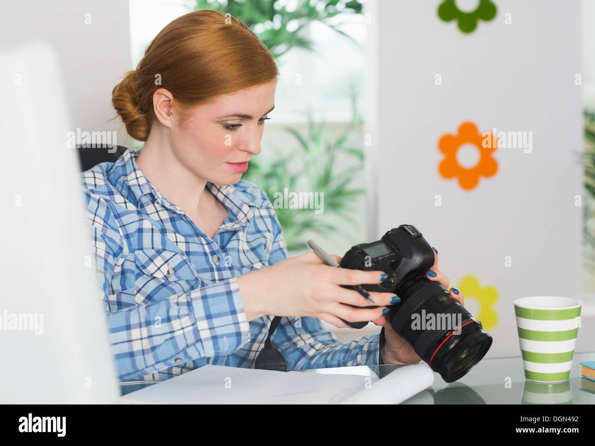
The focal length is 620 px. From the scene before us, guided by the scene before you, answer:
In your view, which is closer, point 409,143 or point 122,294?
point 122,294

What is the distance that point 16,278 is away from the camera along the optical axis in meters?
0.49

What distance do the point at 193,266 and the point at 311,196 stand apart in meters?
1.61

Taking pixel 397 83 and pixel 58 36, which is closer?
pixel 58 36

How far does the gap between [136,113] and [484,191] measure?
4.45 ft

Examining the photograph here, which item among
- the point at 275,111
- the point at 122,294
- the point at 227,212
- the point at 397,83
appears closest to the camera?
the point at 122,294

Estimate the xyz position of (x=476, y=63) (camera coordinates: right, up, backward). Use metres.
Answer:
(0.61, 0.55, -2.12)

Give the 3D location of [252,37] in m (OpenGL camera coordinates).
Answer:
(-0.08, 0.34, -1.14)

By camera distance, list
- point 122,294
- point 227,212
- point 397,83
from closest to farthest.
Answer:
1. point 122,294
2. point 227,212
3. point 397,83

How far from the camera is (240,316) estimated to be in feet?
2.74

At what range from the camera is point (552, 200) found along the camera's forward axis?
2.19m

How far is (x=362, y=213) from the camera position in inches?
136

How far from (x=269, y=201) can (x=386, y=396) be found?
0.77 m

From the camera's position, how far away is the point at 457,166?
2136 mm

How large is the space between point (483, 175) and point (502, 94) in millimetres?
287

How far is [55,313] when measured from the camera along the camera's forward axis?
49 cm

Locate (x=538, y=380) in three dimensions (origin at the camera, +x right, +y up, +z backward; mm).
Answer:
(320, -209, -819)

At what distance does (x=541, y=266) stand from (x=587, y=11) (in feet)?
5.95

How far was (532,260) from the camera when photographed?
2198mm

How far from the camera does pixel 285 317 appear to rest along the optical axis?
1.23 meters

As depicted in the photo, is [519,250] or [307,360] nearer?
[307,360]

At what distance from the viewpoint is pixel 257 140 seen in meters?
1.15

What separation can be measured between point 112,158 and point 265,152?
169 centimetres
